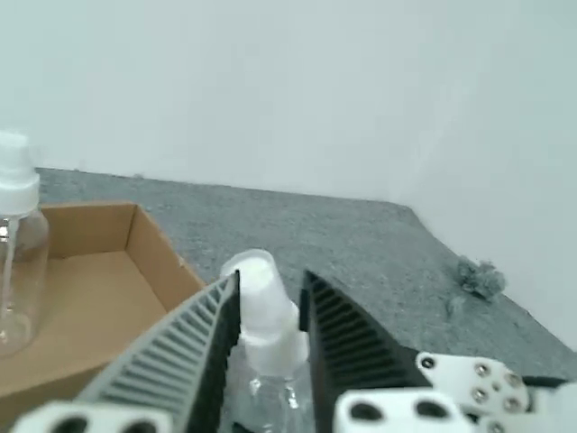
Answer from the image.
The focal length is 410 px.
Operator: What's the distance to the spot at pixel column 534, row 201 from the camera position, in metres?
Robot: 0.681
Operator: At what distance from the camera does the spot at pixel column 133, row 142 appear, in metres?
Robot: 0.588
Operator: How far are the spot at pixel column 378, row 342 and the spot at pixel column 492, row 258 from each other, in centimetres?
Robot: 74.2
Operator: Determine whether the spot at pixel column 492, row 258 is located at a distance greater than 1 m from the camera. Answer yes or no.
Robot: no
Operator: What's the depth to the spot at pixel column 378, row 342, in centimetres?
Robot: 9.7
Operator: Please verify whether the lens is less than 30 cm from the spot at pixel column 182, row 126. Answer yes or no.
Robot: no
